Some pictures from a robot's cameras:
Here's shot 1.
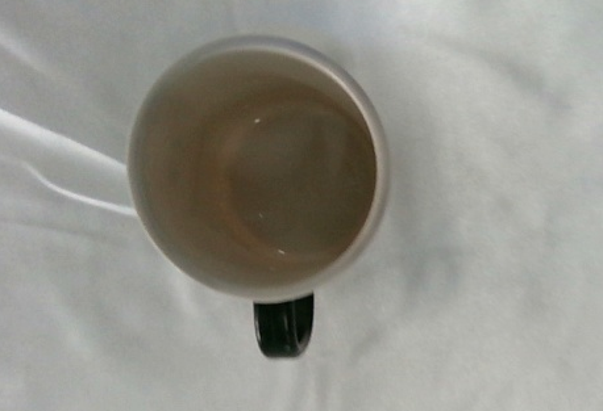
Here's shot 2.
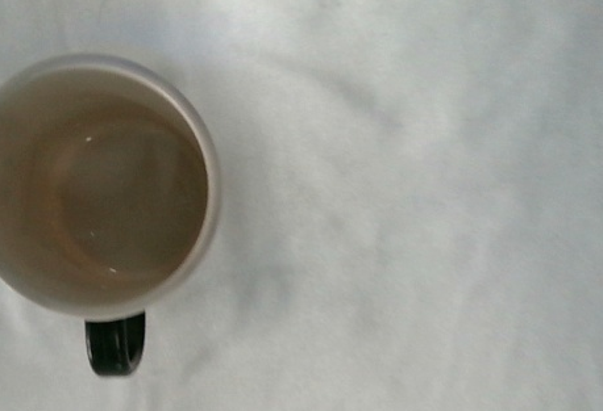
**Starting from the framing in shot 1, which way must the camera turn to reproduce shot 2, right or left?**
right

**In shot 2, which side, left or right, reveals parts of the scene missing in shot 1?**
right

